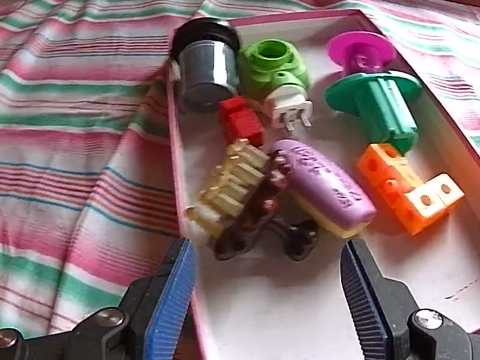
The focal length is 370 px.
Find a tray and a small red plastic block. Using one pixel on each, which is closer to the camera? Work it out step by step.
Tray: pixel (274, 324), depth ≈ 17.7 cm
Small red plastic block: pixel (240, 123), depth ≈ 23.0 cm
Compare the depths: 17.7 < 23.0
Closer to the camera: tray
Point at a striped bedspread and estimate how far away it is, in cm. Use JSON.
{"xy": [6, 134], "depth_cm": 27.5}
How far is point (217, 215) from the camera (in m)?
0.173
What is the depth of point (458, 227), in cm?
21.3
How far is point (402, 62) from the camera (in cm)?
28.7
